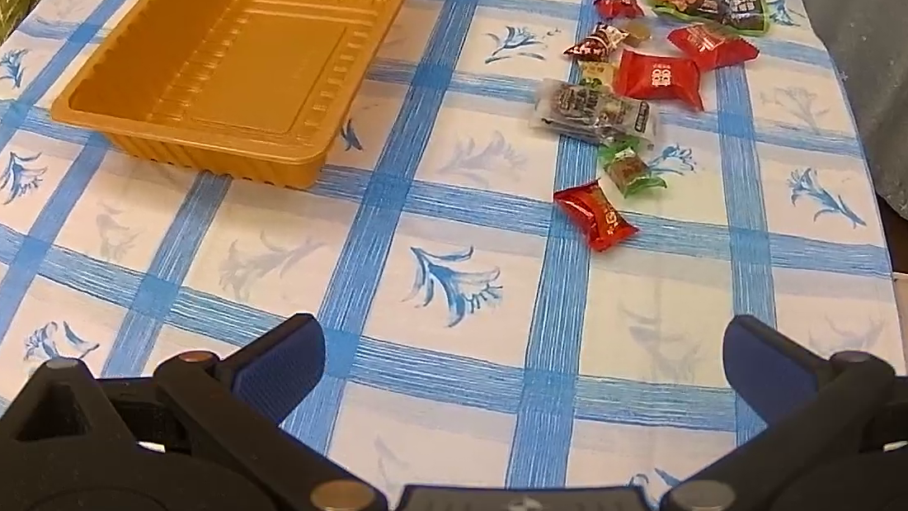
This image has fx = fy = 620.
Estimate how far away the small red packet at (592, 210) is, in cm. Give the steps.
Physical size ≈ 4.3 cm
Edges: (574, 186), (618, 244)
Size in pixels = √((618 - 574)² + (244 - 186)²) = 73 px
Depth = focal length · physical size / size in pixels = 620 · 4.3 / 73 = 36.5 cm
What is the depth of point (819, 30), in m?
1.04
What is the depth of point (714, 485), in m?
0.06
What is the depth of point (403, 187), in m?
0.38
